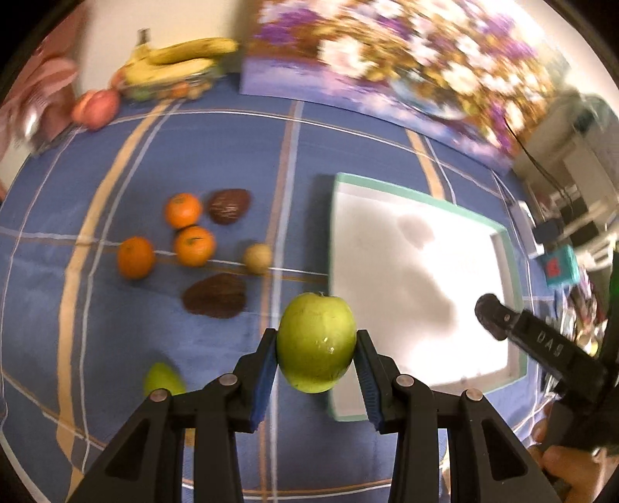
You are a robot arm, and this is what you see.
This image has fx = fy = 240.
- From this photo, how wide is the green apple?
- ~36 mm
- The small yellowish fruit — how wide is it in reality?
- ~26 mm
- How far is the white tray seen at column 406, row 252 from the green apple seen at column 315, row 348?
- ~203 mm
